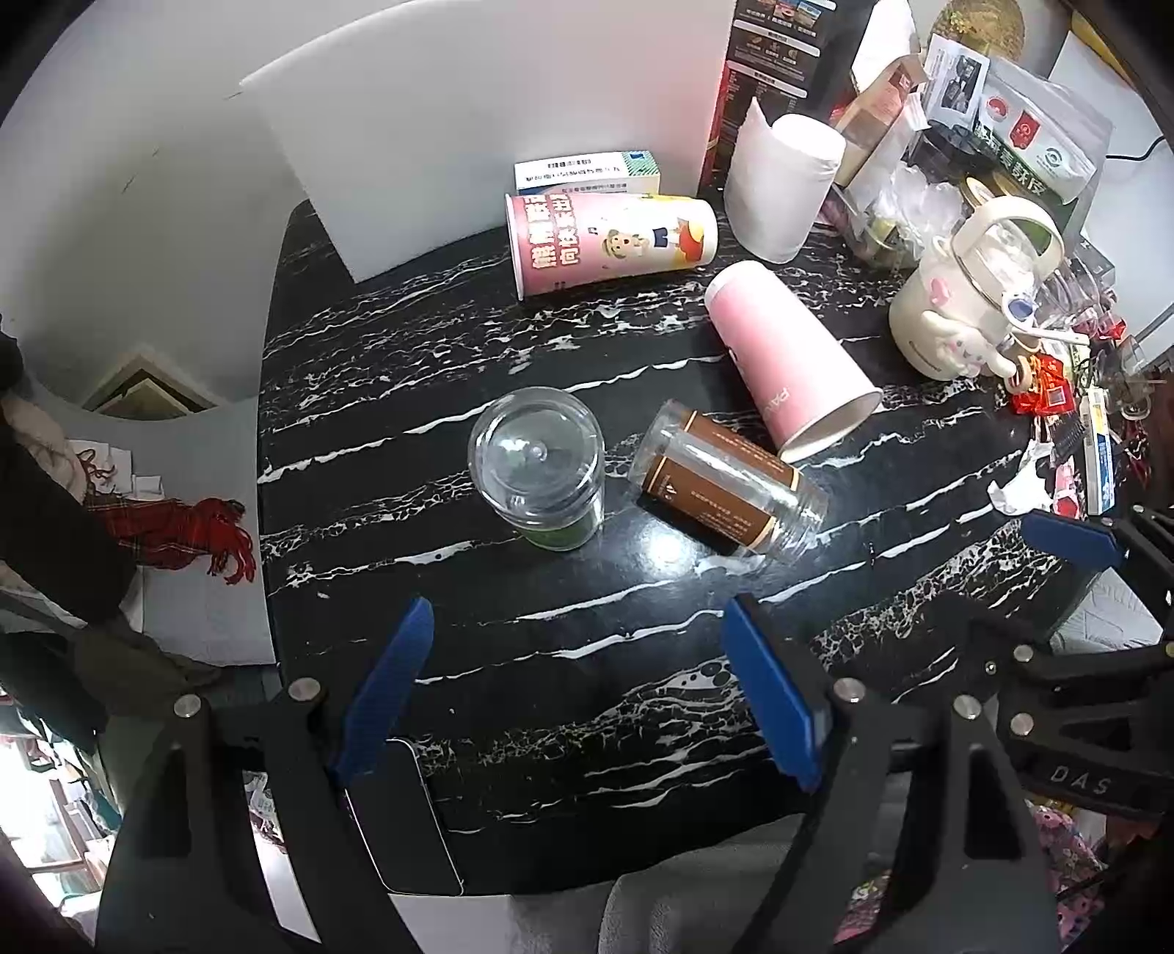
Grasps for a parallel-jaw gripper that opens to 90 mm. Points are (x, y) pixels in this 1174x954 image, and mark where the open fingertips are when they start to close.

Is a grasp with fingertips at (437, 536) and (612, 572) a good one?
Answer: No

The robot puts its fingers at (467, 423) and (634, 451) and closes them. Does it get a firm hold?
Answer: Yes

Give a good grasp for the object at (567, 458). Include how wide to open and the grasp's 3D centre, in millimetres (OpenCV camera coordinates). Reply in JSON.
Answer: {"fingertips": [[464, 499], [618, 434]], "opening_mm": 82, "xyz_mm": [-19, -2, 220]}

